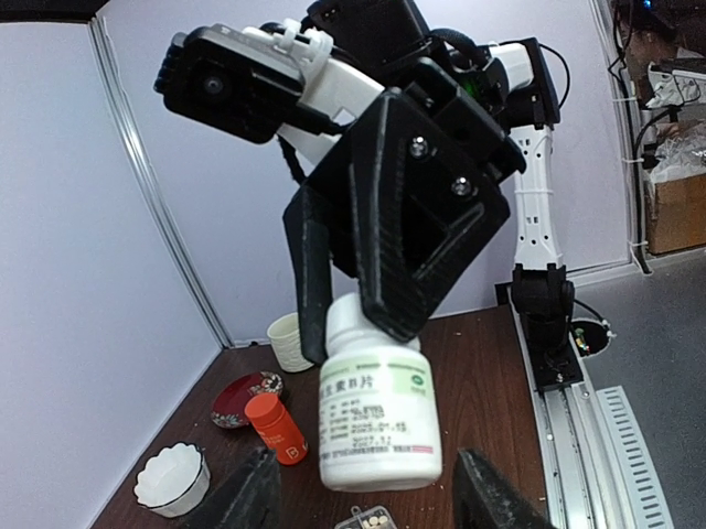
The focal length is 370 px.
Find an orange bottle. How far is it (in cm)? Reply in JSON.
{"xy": [270, 419], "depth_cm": 45.9}
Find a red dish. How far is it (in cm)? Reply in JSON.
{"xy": [228, 407], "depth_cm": 65.4}
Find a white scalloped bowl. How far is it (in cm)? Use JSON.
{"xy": [174, 478], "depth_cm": 49.4}
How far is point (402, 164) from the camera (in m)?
0.11
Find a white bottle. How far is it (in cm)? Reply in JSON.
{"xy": [378, 421], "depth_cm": 7.6}
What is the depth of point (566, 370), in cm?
46.6
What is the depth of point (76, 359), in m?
0.55
